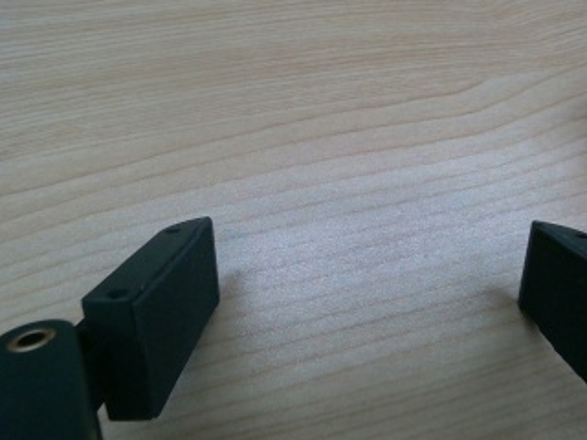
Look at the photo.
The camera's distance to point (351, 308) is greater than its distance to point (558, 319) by 1.0 inches.
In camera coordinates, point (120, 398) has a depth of 2.6 inches.
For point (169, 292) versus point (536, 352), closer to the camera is point (169, 292).
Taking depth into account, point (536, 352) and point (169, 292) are 3.4 inches apart.
